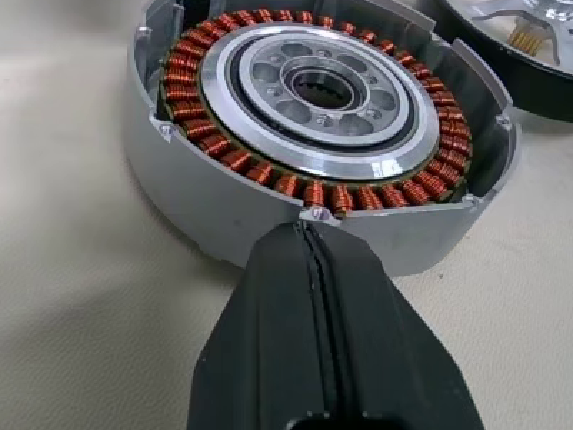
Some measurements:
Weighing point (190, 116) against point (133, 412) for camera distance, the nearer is point (133, 412).
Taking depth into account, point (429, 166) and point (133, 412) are 8.4 centimetres apart.
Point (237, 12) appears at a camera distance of 15.5 centimetres.
